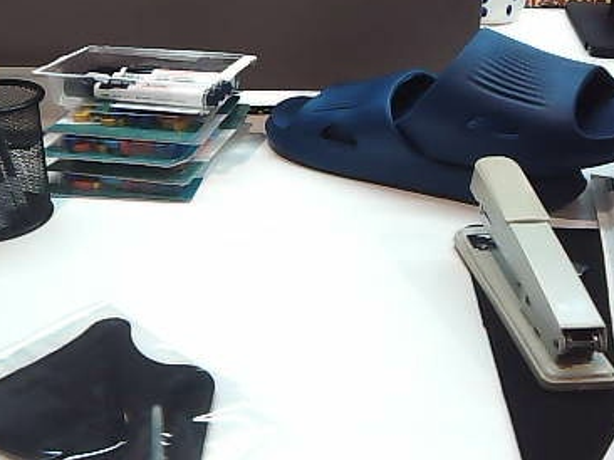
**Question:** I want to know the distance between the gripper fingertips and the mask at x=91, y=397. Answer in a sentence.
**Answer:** Distance is 31.4cm.

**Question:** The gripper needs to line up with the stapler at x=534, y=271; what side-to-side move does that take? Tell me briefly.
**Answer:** Maybe 16.2cm to the right.

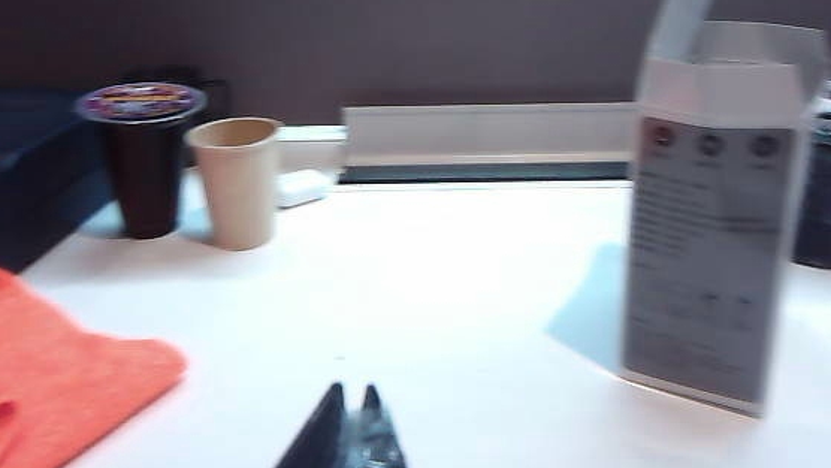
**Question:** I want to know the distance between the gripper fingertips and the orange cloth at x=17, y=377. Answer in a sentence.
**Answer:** Distance is 38.4cm.

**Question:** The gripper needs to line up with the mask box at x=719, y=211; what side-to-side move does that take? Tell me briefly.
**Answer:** Maybe 15.6cm to the right.

